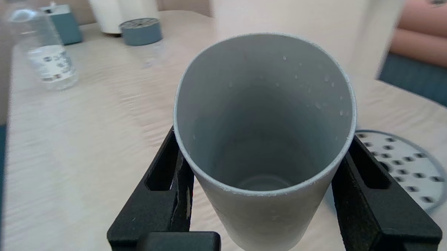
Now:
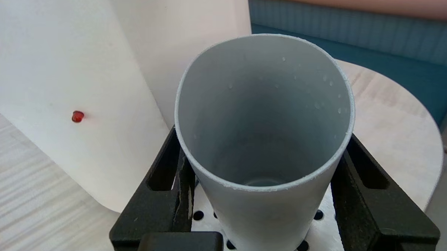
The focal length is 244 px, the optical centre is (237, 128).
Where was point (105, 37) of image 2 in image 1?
[342, 42]
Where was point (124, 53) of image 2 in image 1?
[345, 52]
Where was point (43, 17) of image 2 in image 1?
[324, 27]
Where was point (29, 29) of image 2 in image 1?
[313, 31]
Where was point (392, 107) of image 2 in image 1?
out of view
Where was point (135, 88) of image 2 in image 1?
hidden
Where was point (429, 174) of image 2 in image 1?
out of view
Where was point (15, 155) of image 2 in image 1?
[152, 113]
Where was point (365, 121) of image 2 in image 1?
[432, 138]
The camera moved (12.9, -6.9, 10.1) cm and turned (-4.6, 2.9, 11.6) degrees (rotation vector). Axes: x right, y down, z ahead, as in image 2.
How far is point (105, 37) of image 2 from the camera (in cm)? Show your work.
In image 1: (342, 42)
Lens distortion: small
Without the rotation = (342, 42) rotated by (4.6, -2.9, -11.6) degrees = (310, 3)
Shift in x = 310 - 105 = 205 px
Pixels from centre = 310 - 237 = 73 px
Depth = (focal length · move right - pixels from centre · move ahead) / shift = (244 · 12.9 - 73 · 10.1) / 205 = (3147.6 - 737.3) / 205 = 2410.3 / 205 = 11.8 cm
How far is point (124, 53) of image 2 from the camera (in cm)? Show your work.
In image 1: (345, 52)
Lens distortion: small
Without the rotation = (345, 52) rotated by (4.6, -2.9, -11.6) degrees = (314, 12)
Shift in x = 314 - 124 = 190 px
Pixels from centre = 314 - 237 = 77 px
Depth = (focal length · move right - pixels from centre · move ahead) / shift = (244 · 12.9 - 77 · 10.1) / 190 = (3147.6 - 777.7) / 190 = 2369.9 / 190 = 12.5 cm
